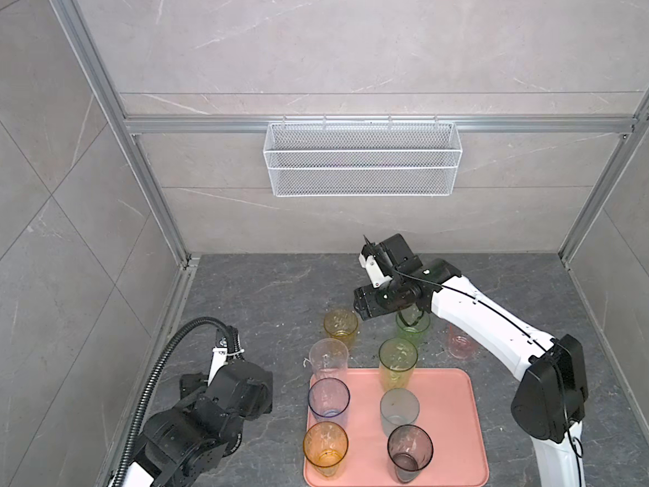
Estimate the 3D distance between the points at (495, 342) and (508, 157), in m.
0.645
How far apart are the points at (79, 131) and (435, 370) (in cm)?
93.9
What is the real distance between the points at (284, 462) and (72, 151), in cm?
76.6
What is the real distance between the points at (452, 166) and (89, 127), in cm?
78.5
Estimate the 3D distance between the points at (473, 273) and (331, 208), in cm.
45.8
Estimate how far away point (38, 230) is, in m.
0.713
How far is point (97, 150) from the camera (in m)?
0.867
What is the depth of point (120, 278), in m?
0.954
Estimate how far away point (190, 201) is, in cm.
112.2
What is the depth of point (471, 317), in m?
0.591
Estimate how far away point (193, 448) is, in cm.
44.8
